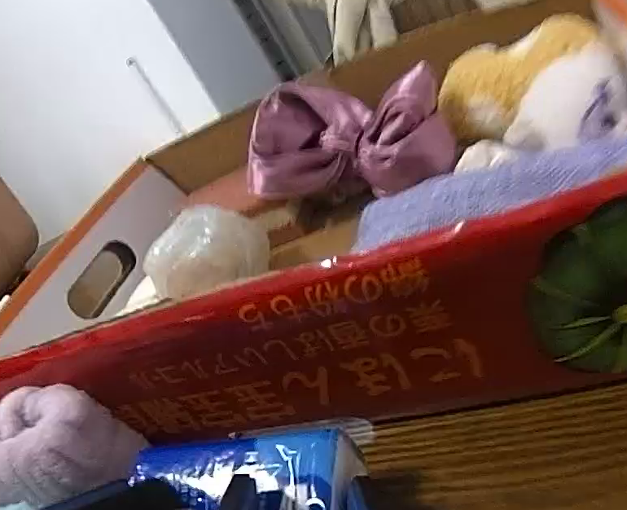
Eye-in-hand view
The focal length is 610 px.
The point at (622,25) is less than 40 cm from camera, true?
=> yes
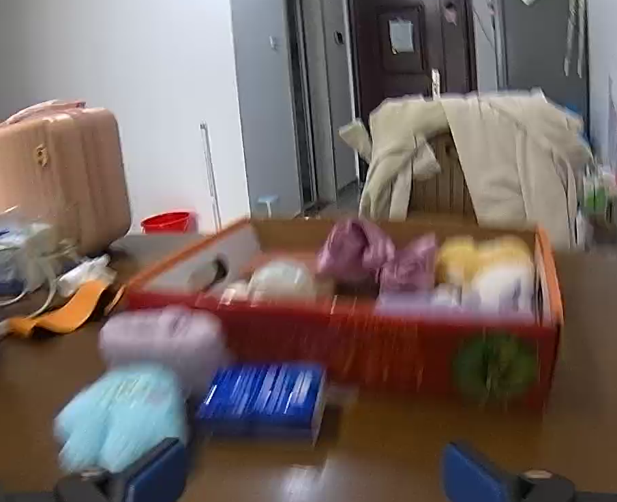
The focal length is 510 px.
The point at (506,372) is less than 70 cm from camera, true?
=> yes
